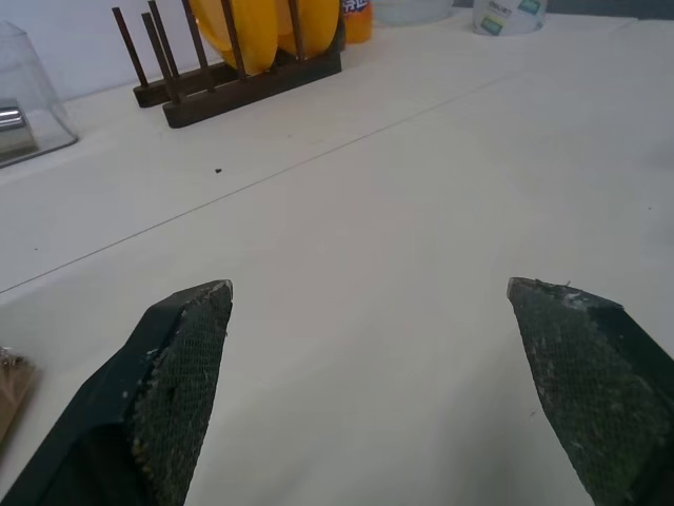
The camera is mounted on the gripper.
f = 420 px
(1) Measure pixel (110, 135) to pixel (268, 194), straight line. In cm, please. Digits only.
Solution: 23.9
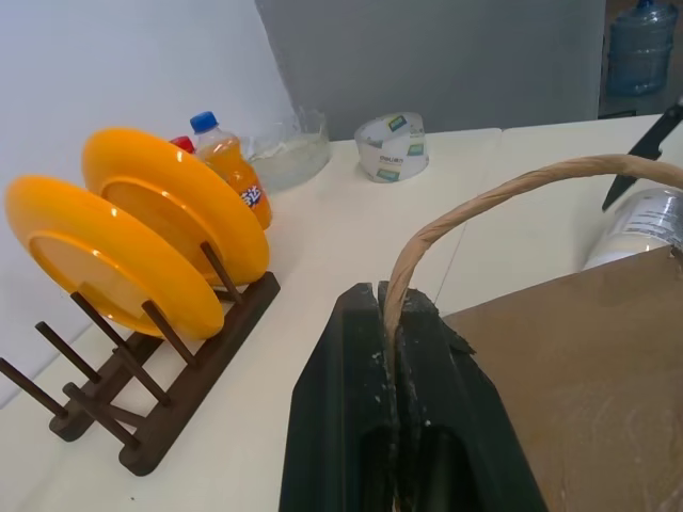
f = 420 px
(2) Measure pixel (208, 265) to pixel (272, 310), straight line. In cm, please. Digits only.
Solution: 7.7
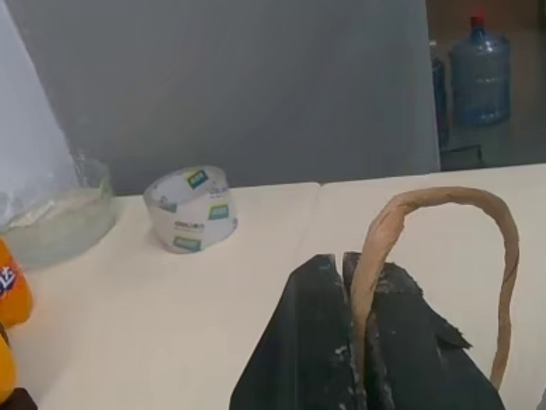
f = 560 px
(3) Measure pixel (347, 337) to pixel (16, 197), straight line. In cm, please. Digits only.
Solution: 74.1
